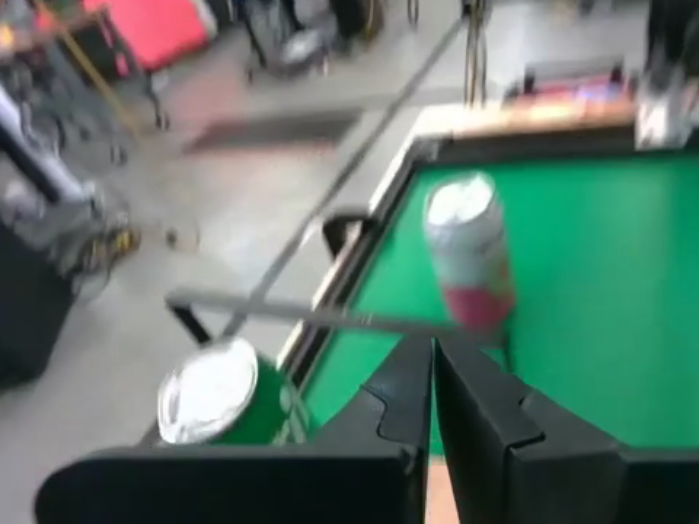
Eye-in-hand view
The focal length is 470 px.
Report the depth value at the point at column 613, row 411. No need to be exact.
-> 0.3 metres.
Give me the depth of the point at column 174, row 90.
[A] 2.9 metres
[B] 1.1 metres
[C] 4.8 metres
[D] 1.8 metres
-> C
is the point at column 297, row 157 more distant from the lens than the point at column 361, row 396
[A] No
[B] Yes
-> B
